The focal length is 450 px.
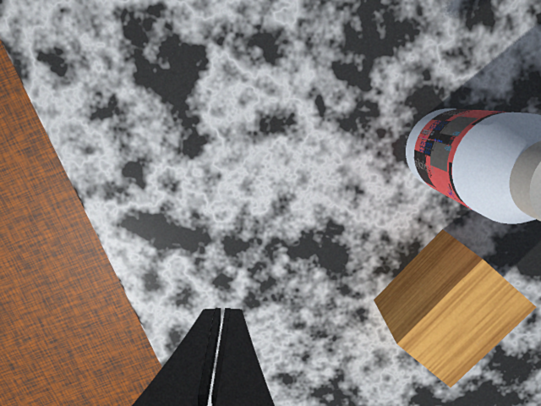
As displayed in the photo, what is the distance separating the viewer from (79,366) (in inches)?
51.89

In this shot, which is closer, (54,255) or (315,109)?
(315,109)

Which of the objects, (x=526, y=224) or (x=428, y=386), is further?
(x=428, y=386)

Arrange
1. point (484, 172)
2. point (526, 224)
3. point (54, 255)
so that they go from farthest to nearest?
point (54, 255), point (526, 224), point (484, 172)

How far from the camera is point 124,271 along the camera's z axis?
27.4cm

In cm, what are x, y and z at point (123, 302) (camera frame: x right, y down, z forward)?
(-41.5, 28.1, 127.3)

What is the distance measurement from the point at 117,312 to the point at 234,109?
116.6 centimetres

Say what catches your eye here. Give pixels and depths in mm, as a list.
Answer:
- bottle [481,161]: 175 mm
- block [450,308]: 226 mm

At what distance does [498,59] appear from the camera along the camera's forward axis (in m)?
0.248

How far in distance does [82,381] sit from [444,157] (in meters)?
1.404

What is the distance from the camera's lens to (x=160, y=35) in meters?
0.244

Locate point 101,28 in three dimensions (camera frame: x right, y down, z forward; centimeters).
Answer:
(-9.1, -9.4, 24.3)

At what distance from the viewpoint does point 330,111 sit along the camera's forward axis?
0.832ft

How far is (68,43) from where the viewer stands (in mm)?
244

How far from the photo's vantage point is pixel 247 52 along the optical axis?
246mm

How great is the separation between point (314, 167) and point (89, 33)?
144 mm

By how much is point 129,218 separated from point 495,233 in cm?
21.9

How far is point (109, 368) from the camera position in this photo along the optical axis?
1.320 meters
